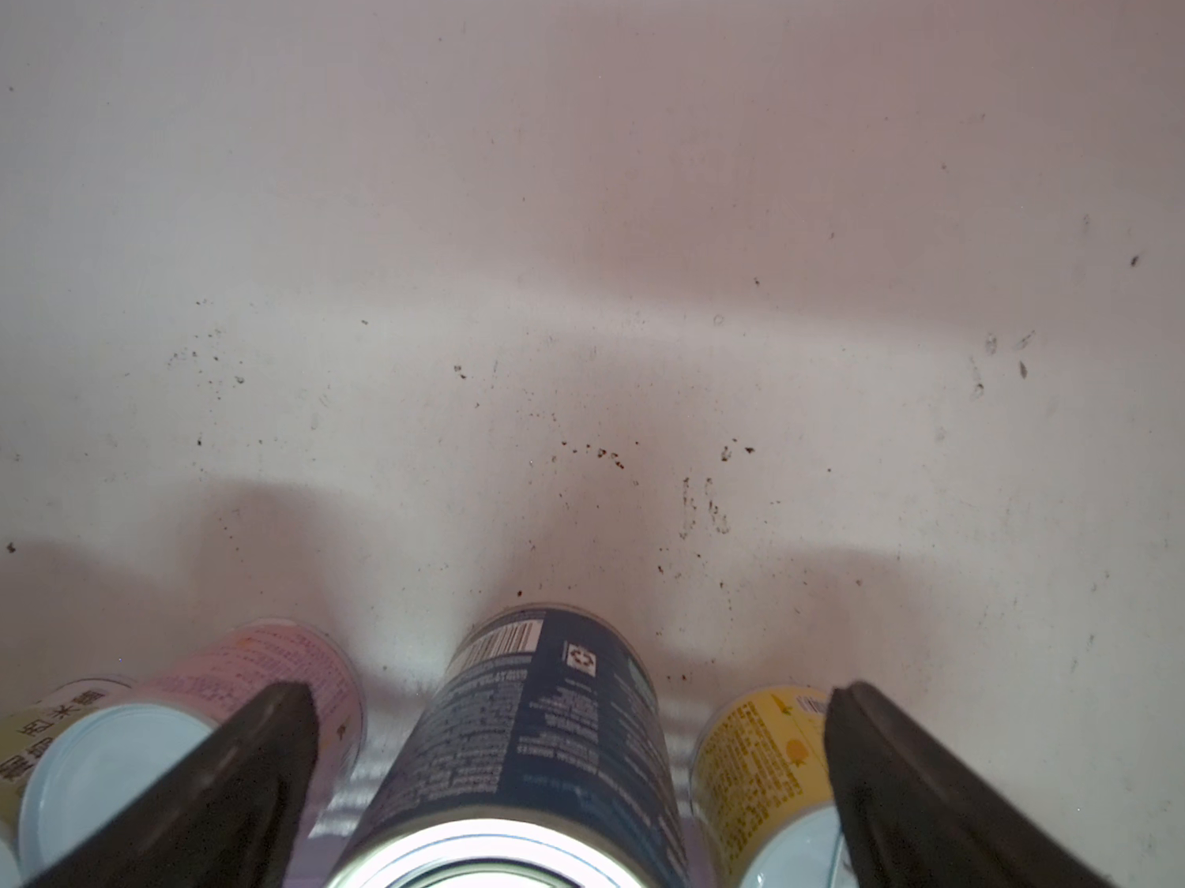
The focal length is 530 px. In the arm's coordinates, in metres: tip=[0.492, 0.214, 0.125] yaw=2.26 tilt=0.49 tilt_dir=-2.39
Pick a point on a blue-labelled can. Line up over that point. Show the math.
Blue-labelled can: pixel (528, 727)
Where the gripper would land: (594, 560)
Error right in the picture: about -0.015 m
Error up in the picture: about -0.020 m
Picture right, in the arm's axes = (cos(yaw), sin(yaw)) = (cos(2.26), sin(2.26)) = (-0.636, 0.772)
Picture up, in the arm's axes = (-sin(yaw), cos(yaw)) = (-0.772, -0.636)
Move = error right * picture right + error up * picture up = -0.015 * (-0.636, 0.772) + (-0.020) * (-0.772, -0.636) = (0.025, 0.001) m
Goal = tip + move = (0.492, 0.214) + (0.025, 0.001) = (0.517, 0.215) m
Distance to move = sqrt(0.025^2 + 0.001^2) = 0.025 m
Lined up before the move (within 0.02 m)? 0.025 >= 0.02, so no
